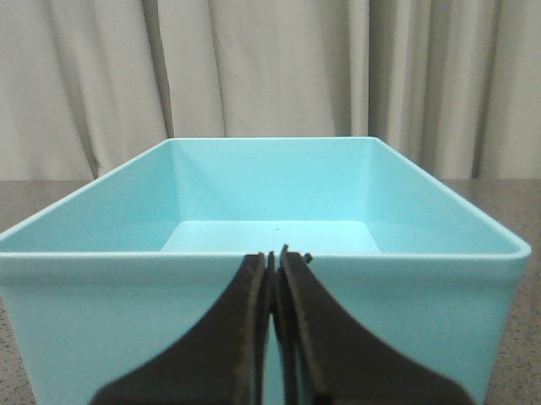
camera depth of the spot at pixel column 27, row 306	18.6 centimeters
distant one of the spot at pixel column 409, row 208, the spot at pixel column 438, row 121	The spot at pixel column 438, row 121
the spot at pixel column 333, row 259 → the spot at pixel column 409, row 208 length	16.5 centimeters
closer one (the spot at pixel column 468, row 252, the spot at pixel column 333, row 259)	The spot at pixel column 333, row 259
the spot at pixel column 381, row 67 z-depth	67.7 centimeters
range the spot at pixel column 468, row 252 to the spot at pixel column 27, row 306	21.1 centimeters
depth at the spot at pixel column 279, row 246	42.5 centimeters
